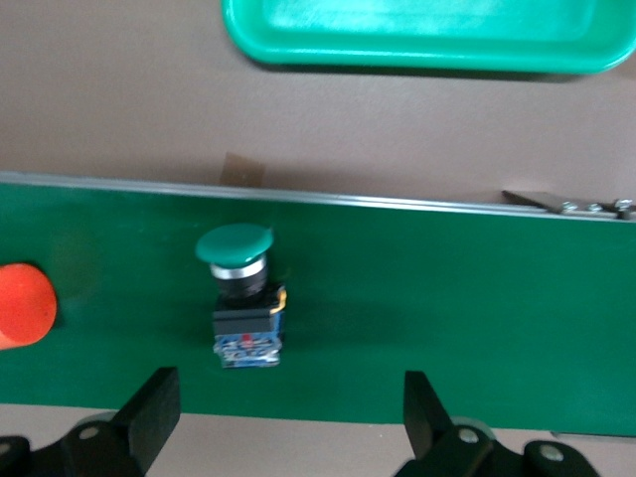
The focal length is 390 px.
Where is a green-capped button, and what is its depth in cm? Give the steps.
Position in the image: (233, 245)
Edge pixels: (196, 245), (270, 245)
Size in the image = 270 − 196 = 74 px
True size ≈ 4.0 cm
Depth = focal length × true size / size in the image = 390 × 4.0 / 74 = 21.1 cm
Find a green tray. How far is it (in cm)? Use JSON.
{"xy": [509, 35], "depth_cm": 24.7}
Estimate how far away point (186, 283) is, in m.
0.225
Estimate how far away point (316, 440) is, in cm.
34.6
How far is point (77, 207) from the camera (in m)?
0.211
